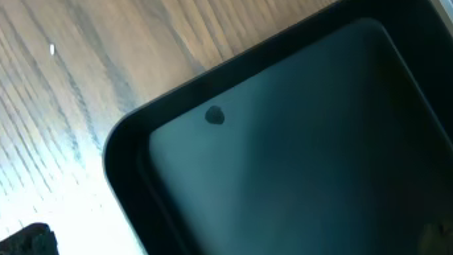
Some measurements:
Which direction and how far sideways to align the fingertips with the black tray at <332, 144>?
right: 5.7 cm
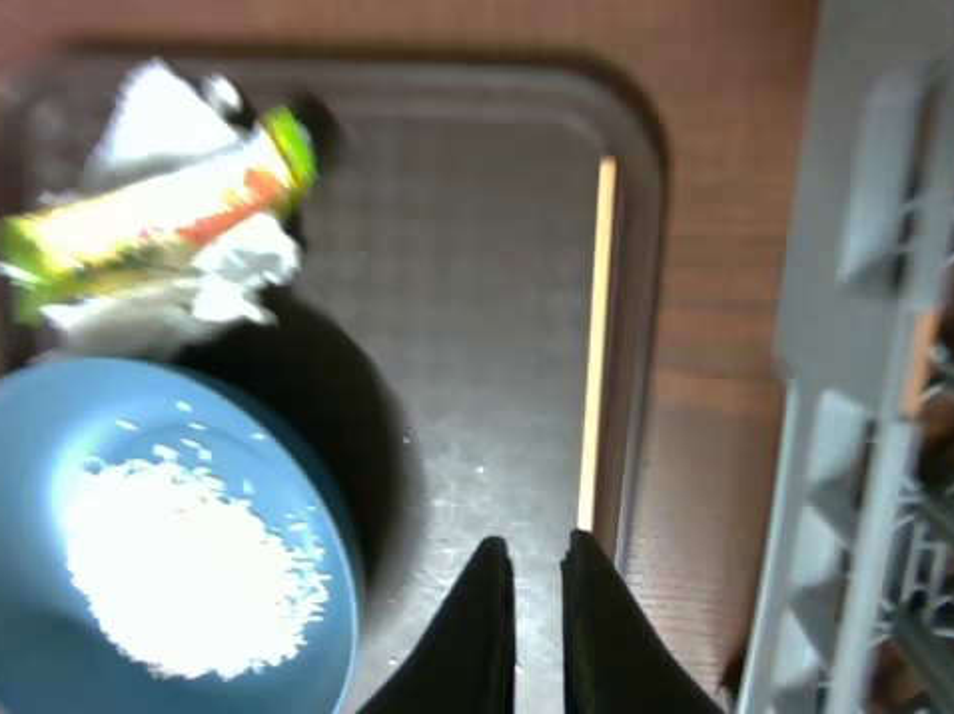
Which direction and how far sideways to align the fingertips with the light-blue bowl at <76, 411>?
left: 20.5 cm
